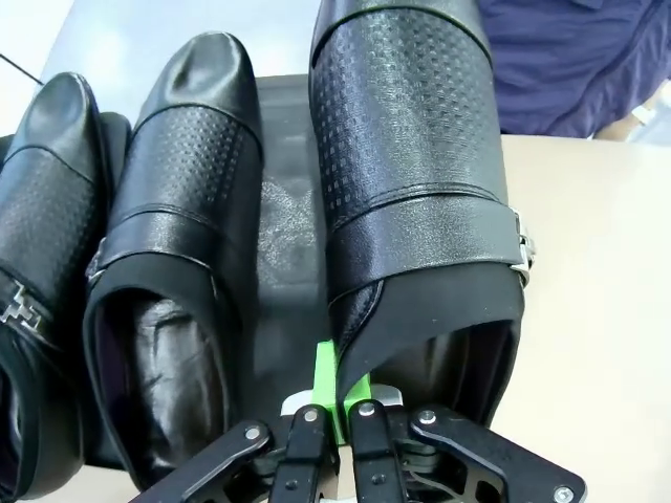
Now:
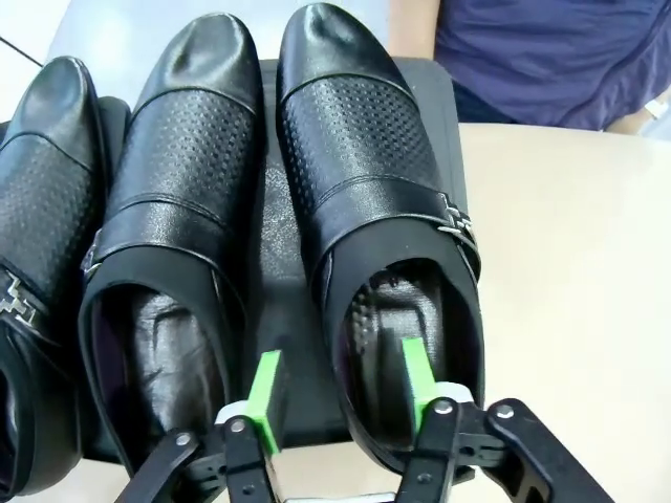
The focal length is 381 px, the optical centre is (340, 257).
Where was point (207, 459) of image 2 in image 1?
moved
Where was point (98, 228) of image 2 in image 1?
[101, 237]
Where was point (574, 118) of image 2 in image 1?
[560, 126]
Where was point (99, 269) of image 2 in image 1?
[103, 275]
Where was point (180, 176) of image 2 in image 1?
[181, 188]
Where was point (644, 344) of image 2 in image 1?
[636, 345]
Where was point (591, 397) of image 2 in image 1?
[585, 399]
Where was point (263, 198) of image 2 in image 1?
[259, 210]
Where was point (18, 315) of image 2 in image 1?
[24, 321]
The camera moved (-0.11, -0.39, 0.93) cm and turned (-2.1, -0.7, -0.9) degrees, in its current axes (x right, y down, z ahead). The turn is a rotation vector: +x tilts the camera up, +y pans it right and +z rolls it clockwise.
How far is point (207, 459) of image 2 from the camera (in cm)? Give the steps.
In image 1: it moved, so can't triangulate
Estimated depth: about 8.9 cm
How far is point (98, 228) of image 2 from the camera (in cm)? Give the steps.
In image 1: (101, 237)
Lens distortion: too large to triangulate
Estimated depth: about 18.8 cm
